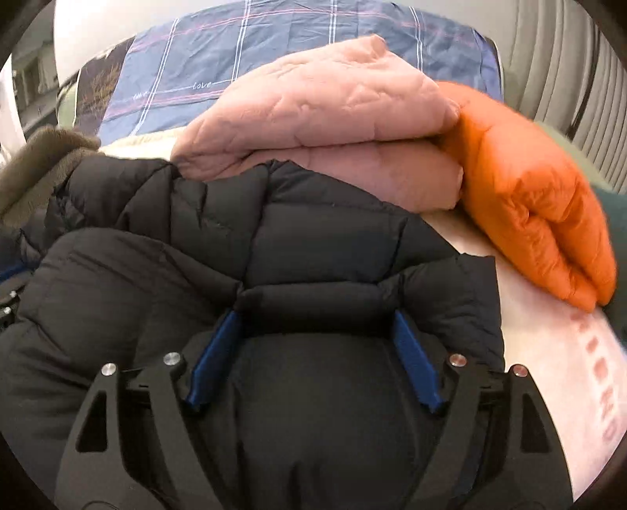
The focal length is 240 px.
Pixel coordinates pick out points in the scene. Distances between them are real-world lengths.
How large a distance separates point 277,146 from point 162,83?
841mm

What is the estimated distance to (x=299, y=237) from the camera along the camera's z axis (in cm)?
11.0

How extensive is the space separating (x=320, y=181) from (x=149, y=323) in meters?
0.11

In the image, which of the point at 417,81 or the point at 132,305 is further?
the point at 417,81

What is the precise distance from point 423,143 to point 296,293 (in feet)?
0.50

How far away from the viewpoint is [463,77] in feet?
1.90

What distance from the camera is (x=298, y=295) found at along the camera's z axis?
10.3 cm

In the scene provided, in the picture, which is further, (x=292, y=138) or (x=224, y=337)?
(x=292, y=138)

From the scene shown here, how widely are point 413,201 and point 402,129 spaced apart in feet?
0.18

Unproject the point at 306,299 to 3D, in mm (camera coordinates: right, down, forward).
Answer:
(-3, 19, 103)

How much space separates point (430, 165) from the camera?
0.16 meters

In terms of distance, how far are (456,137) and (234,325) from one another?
20.4 centimetres

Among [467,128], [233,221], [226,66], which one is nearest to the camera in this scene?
[233,221]

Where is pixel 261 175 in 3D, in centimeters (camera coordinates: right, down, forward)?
(-2.8, -4.2, 12.2)

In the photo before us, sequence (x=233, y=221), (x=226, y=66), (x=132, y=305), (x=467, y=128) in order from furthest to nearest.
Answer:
1. (x=226, y=66)
2. (x=467, y=128)
3. (x=233, y=221)
4. (x=132, y=305)

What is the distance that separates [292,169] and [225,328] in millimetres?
87

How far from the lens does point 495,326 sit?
85 millimetres

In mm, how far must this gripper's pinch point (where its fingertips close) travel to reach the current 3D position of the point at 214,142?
127

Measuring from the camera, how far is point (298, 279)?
108 millimetres

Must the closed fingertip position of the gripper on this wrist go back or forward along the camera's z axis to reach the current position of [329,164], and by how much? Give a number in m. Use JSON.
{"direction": "forward", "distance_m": 0.028}

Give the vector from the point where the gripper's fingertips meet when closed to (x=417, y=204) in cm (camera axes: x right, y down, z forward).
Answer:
(7.8, -7.5, 4.4)

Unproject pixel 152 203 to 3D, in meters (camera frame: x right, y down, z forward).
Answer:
(-0.089, -0.028, 0.110)

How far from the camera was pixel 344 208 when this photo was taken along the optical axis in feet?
0.39

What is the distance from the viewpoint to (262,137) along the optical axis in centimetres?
14.1

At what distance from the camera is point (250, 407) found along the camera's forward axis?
67mm

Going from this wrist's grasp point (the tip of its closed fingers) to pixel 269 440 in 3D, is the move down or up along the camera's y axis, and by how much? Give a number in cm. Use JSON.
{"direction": "down", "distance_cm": 1.9}

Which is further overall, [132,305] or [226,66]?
[226,66]
